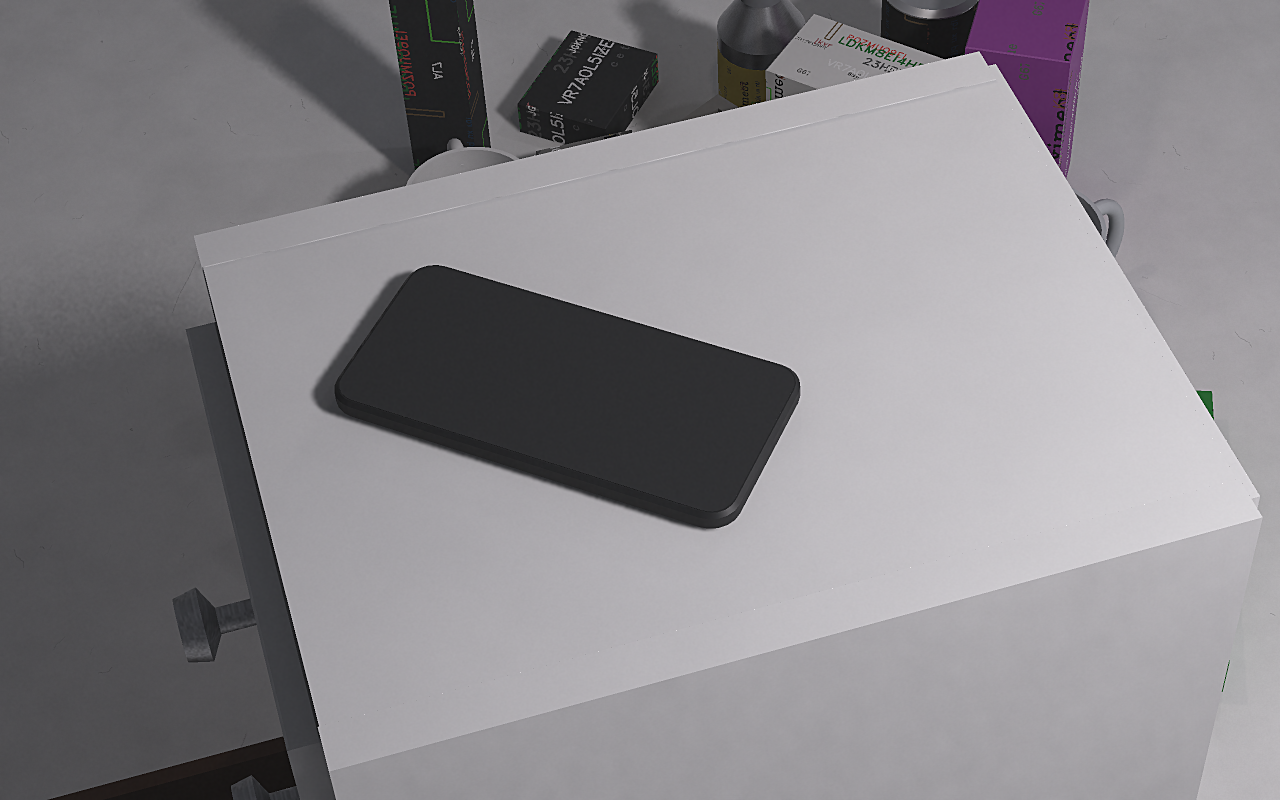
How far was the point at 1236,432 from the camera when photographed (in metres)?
1.516

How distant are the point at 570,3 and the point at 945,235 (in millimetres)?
956

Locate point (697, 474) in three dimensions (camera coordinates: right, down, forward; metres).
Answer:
(0.019, 0.025, 0.826)

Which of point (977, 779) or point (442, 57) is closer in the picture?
point (977, 779)

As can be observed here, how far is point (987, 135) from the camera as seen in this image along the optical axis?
94.3 cm

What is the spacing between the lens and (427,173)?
5.224ft

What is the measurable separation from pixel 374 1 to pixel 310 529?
1064 mm

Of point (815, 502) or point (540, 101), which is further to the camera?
point (540, 101)

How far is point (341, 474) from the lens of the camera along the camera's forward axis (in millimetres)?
844

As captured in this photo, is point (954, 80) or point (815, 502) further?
point (954, 80)

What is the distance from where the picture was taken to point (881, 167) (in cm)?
93.4

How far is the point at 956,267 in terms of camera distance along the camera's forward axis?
897 mm

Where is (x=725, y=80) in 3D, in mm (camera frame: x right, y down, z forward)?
(58, -218, 1665)

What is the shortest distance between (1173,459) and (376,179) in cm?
96.0

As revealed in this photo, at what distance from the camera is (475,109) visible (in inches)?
65.15

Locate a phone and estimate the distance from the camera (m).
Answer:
[571,394], 0.853 m

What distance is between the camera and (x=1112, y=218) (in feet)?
5.056

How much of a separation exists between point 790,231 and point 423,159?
801 mm
